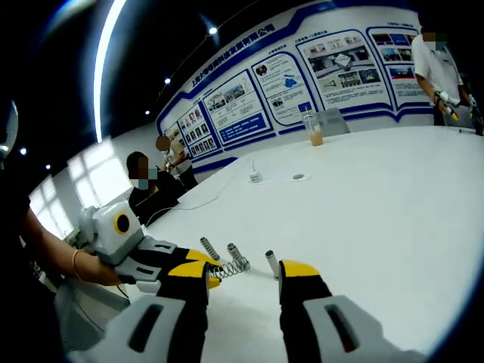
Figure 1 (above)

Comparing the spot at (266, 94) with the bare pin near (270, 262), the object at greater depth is the spot at (266, 94).
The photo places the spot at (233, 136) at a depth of 2.83 metres.
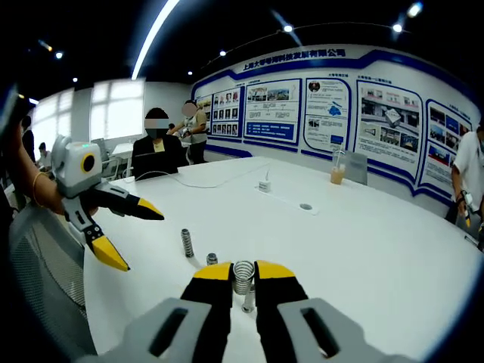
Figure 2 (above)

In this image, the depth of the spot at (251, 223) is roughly 0.39 metres.
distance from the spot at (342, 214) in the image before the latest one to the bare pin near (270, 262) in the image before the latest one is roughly 0.18 metres
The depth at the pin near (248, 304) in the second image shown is 0.16 metres.
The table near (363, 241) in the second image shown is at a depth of 0.30 metres.
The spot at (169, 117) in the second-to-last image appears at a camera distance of 3.62 metres.
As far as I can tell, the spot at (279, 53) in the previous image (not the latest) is 1.55 metres from the camera.
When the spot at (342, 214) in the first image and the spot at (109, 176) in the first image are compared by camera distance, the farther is the spot at (109, 176) in the first image.
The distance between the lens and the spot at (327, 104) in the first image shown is 1.65 metres.
